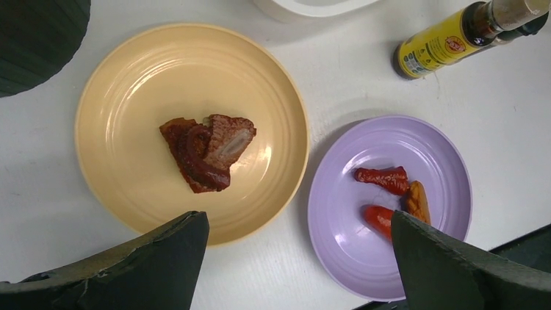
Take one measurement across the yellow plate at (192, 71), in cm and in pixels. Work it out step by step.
Real size ≈ 19.8 cm
Edge pixels: (77, 112), (308, 151)
Size in pixels = √((308 − 77)² + (151 − 112)²) = 234 px
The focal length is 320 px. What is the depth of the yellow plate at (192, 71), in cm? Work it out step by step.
Distance = focal length × real size ÷ size in pixels = 320 × 19.8 ÷ 234 = 27.1 cm
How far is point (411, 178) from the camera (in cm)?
36.6
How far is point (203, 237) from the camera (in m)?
0.143
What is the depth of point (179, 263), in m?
0.117
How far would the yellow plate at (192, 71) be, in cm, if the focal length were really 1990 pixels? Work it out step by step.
Distance = focal length × real size ÷ size in pixels = 1990 × 19.8 ÷ 234 = 168.4 cm
